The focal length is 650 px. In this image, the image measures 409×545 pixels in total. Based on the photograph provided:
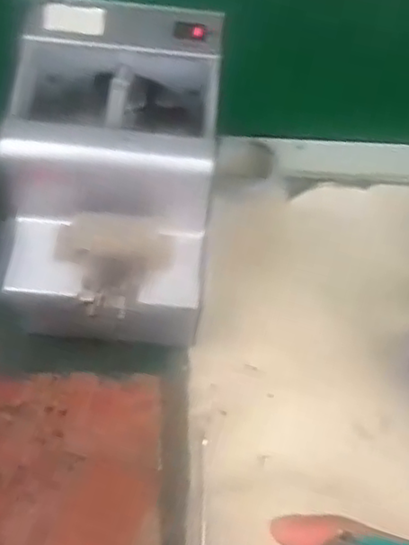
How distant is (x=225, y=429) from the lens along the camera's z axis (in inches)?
17.53

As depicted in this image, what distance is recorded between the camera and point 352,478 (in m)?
0.438

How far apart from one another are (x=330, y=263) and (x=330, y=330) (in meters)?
0.055

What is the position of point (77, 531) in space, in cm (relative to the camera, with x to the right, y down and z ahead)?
(-7.4, 15.2, 37.3)

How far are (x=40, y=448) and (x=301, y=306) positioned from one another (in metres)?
0.219

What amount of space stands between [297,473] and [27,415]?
0.605ft

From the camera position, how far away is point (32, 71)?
1.310 feet

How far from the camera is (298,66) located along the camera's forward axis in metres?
0.632

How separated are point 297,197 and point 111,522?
0.285 meters

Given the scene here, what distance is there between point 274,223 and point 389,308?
109mm

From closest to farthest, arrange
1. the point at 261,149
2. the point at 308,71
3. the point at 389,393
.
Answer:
the point at 389,393
the point at 261,149
the point at 308,71

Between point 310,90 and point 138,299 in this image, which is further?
point 310,90

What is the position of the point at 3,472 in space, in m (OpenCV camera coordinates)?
(-0.120, 0.120, 0.383)

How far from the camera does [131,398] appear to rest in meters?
0.410

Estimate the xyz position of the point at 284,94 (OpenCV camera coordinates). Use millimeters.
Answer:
(77, -170, 639)

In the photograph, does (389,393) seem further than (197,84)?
Yes

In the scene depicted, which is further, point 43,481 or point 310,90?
point 310,90

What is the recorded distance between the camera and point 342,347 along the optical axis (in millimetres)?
485

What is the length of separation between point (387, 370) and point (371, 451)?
63 mm

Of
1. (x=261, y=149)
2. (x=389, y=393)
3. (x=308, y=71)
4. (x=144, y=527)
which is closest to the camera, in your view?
(x=144, y=527)

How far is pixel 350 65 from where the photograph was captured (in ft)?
2.083

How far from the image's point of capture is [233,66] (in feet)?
2.041

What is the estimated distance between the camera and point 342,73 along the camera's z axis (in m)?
0.637
